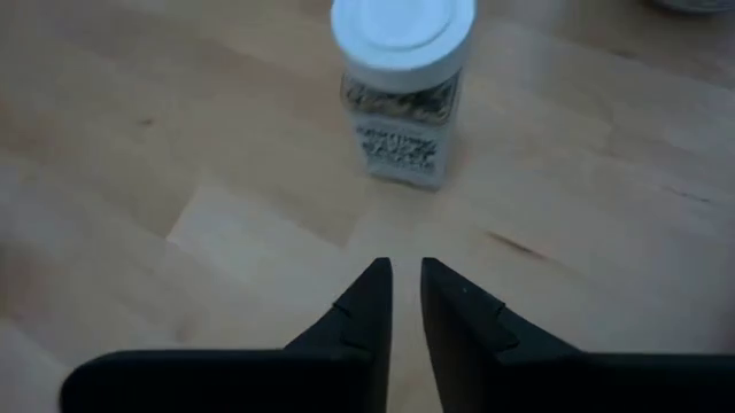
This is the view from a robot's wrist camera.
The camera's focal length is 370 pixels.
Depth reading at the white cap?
12.1 cm from the camera.
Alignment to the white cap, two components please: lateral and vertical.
The move is 0.0 cm left and 6.5 cm up.
